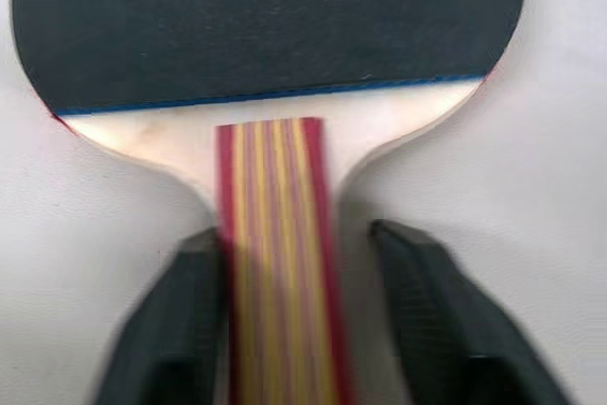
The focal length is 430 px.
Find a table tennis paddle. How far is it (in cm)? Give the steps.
Location: (157, 46)
Opposite edges: (32, 83), (479, 83)
Apparent size = 479 - 32 = 447 px
True size ≈ 11.1 cm
Depth = focal length * true size / apparent size = 430 * 11.1 / 447 = 10.7 cm
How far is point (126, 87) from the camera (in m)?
0.11
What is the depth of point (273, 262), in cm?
8.4
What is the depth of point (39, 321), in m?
0.11
